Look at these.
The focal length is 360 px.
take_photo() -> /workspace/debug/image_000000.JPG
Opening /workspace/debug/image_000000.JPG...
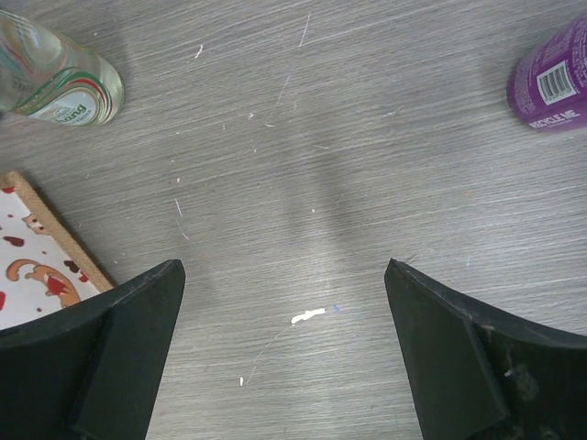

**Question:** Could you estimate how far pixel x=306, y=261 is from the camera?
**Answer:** about 31.1 cm

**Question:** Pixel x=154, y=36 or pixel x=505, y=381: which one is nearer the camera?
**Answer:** pixel x=505, y=381

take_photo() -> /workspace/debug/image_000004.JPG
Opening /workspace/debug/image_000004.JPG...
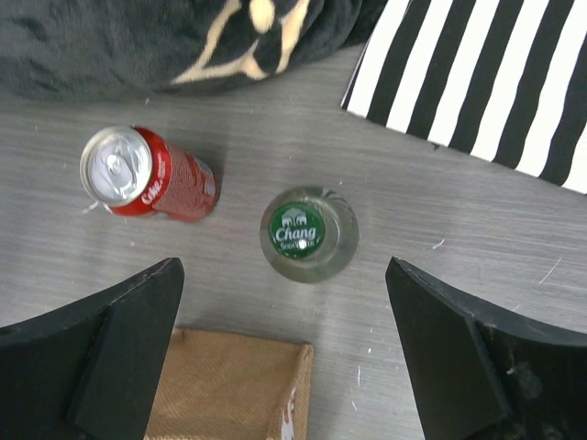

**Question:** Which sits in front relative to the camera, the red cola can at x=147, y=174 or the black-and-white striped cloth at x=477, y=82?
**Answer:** the red cola can

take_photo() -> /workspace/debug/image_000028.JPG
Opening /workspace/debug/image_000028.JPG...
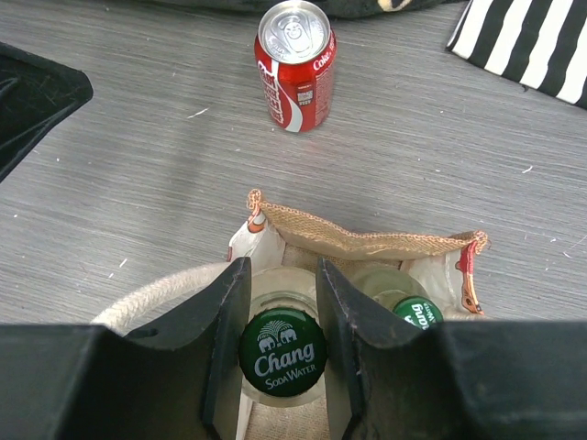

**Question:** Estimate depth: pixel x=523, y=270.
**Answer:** about 33.8 cm

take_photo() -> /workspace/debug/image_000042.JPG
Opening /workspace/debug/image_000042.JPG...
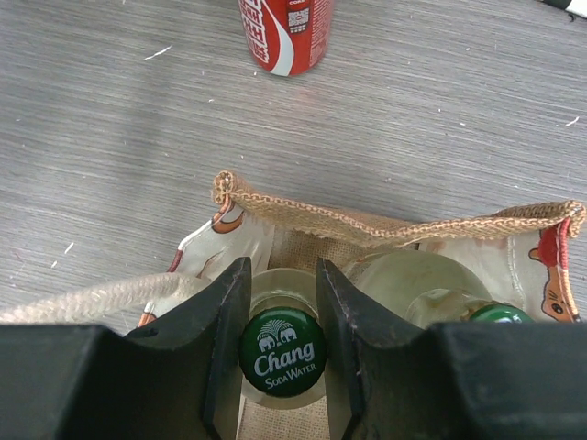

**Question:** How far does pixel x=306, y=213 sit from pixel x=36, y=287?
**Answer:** about 25.8 cm

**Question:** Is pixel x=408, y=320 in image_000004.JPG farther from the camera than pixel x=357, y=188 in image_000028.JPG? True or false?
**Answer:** false

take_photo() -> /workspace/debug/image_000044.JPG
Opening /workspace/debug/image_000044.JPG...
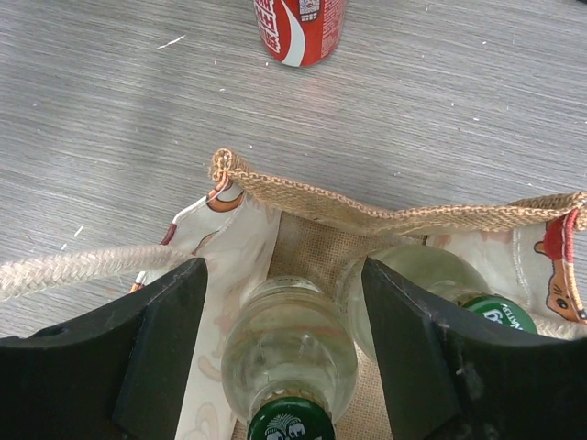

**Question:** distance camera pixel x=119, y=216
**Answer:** about 28.8 cm

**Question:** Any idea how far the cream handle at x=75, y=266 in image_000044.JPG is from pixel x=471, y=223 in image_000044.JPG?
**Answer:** about 13.1 cm

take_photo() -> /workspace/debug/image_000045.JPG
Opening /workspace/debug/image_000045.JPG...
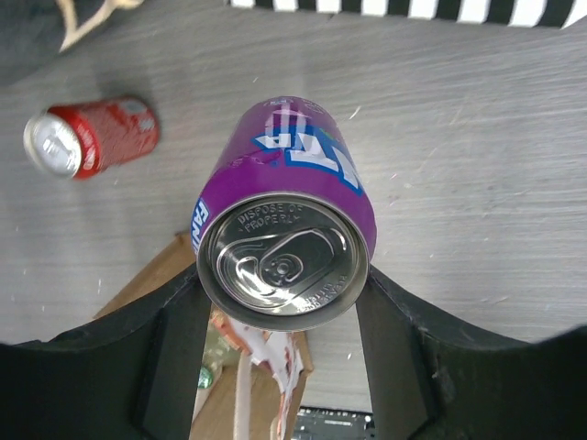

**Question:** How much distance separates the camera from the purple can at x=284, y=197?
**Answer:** about 10.3 cm

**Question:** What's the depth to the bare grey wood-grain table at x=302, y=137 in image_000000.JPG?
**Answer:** about 30.0 cm

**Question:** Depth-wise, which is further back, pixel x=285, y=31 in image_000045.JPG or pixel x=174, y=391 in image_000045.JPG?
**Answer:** pixel x=285, y=31 in image_000045.JPG

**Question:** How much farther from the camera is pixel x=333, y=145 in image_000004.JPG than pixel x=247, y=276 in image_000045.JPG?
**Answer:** 21.9 cm

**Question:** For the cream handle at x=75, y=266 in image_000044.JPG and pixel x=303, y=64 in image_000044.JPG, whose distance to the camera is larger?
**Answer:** pixel x=303, y=64 in image_000044.JPG

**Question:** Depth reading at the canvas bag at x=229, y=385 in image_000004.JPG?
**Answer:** about 26.4 cm

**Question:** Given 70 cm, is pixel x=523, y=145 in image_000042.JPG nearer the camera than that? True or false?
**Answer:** true

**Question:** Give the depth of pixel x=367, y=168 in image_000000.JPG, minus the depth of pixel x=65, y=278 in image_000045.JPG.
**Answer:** -22.8 cm

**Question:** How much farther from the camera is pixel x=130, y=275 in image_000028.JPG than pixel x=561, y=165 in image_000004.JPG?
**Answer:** 6.6 cm

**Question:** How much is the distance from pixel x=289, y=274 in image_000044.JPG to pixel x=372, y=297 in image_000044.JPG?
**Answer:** about 14.3 cm

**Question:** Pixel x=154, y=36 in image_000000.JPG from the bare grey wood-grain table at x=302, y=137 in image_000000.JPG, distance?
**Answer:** about 16.0 cm

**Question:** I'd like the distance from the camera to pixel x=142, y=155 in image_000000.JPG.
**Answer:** about 32.8 cm

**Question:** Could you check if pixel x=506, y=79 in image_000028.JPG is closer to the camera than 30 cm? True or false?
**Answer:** false

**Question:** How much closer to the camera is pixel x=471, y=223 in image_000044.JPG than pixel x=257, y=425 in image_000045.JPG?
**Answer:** 22.8 cm

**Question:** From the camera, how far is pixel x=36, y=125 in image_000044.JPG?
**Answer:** about 29.9 cm

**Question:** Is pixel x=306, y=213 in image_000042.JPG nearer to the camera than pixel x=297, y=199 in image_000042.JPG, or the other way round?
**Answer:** pixel x=306, y=213 in image_000042.JPG

